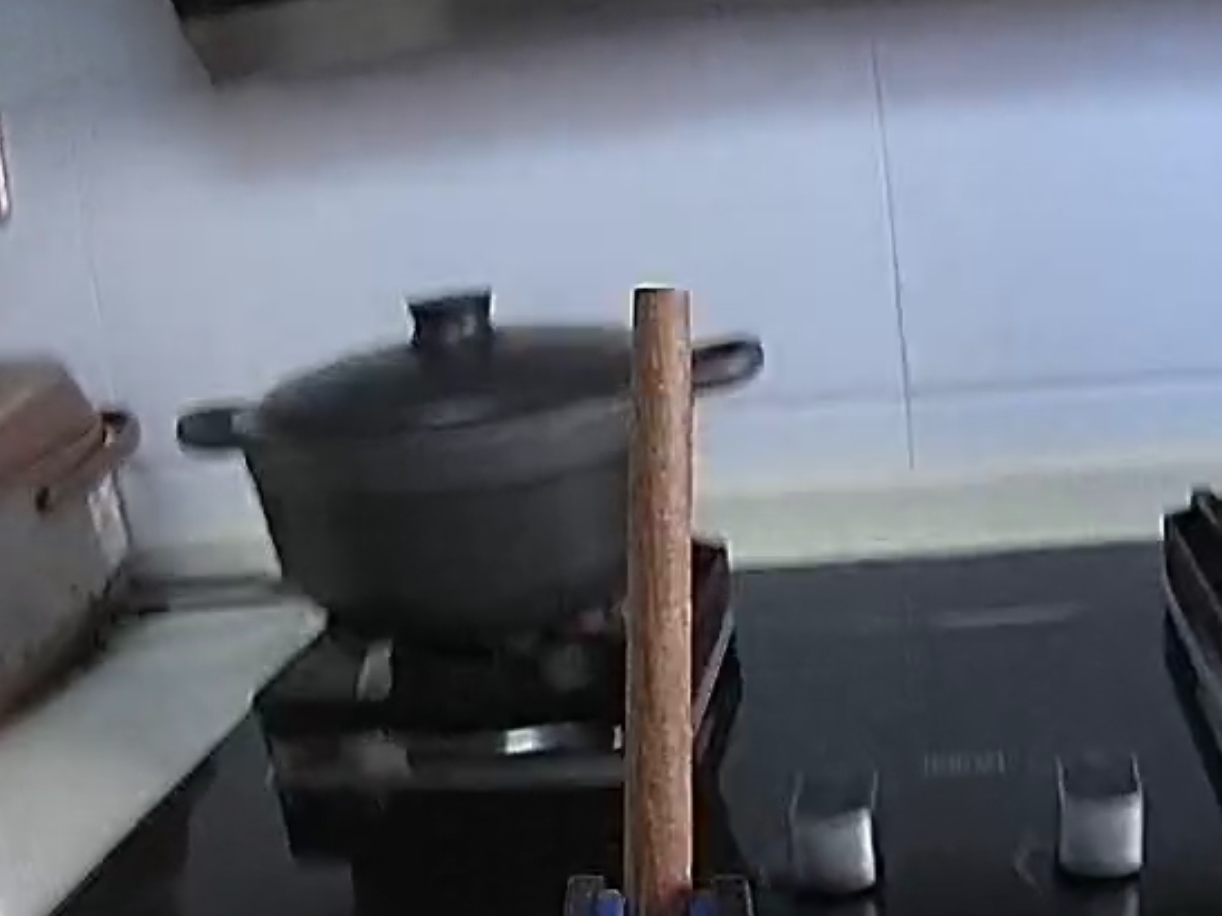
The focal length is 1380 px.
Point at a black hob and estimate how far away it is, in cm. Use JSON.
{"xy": [943, 698], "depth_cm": 67.1}
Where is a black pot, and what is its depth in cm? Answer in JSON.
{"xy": [445, 476], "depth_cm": 59.8}
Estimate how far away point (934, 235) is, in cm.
88.8
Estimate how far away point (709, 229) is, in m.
0.913
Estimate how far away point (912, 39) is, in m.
0.845
